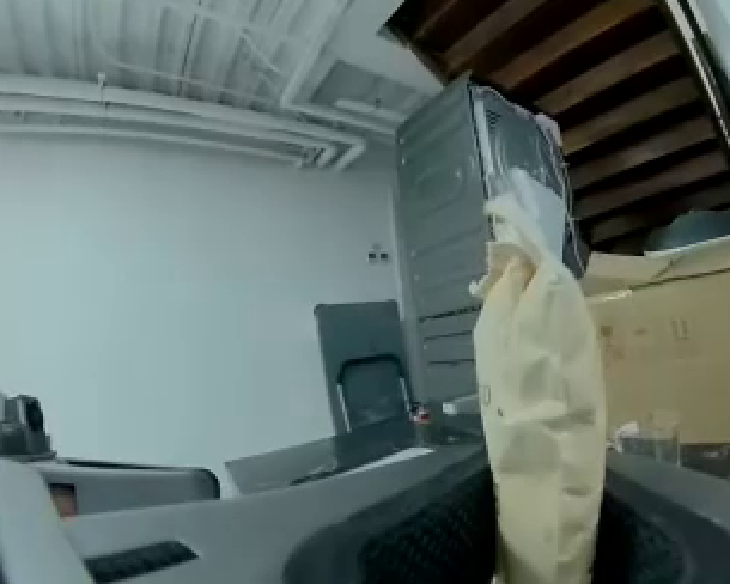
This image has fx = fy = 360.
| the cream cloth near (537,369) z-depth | 71 millimetres |
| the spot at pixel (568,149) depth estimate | 1858 millimetres |
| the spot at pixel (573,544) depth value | 66 millimetres |
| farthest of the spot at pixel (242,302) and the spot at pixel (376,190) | The spot at pixel (376,190) |
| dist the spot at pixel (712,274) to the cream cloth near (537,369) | 467 millimetres |
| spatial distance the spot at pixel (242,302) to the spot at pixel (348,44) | 1716 millimetres |
